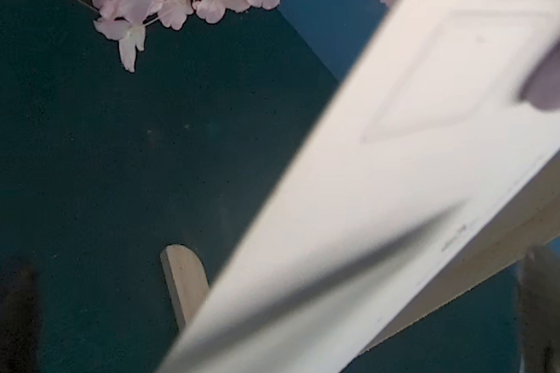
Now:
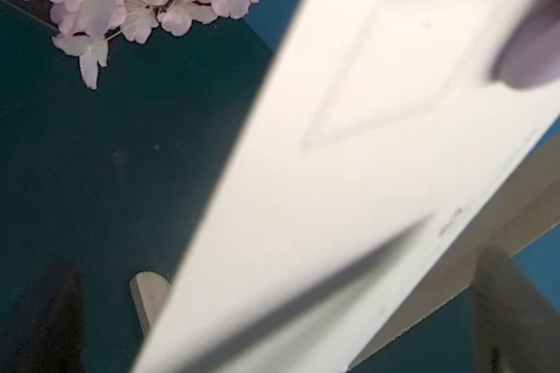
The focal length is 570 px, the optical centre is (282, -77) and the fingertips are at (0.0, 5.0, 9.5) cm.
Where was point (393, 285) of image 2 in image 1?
[418, 270]
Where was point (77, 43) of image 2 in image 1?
[117, 28]
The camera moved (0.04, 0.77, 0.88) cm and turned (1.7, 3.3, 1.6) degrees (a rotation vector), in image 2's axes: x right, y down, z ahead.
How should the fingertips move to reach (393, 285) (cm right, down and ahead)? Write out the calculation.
Match in image 1: (418, 270)
Lens distortion: small, but non-square pixels can throw off triangulation
Depth ≈ 12.4 cm
Right of the camera ≈ 2.4 cm
Down from the camera ≈ 7.3 cm
From the fingertips = (right, down, depth) - fingertips = (2.4, 7.3, 12.4) - (0.0, 5.0, 9.5) = (2.4, 2.3, 2.9) cm
Is that point where the fingertips would close? no
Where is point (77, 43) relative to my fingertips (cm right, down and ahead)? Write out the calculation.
Match in image 1: (117, 28)
Lens distortion: small
Corrected for the turn = (117, 28) rotated by (-1.7, -3.3, -1.6) degrees = (83, 53)
Parallax in y = 53 - 43 = 10 px
Pixels from centre = 53 - (-77) = 130 px
Depth = (focal length × move down - pixels from centre × move ahead) / parallax = (570 × 0.77 - 130 × 0.88) / 10 = (438.9 - 114.4) / 10 = 324.5 / 10 = 32.5 cm
Right of the camera ≈ -11.6 cm
Down from the camera ≈ 6.4 cm
From the fingertips = (right, down, depth) - fingertips = (-11.6, 6.4, 32.5) - (0.0, 5.0, 9.5) = (-11.6, 1.4, 23.0) cm
Is that point where the fingertips would close? no
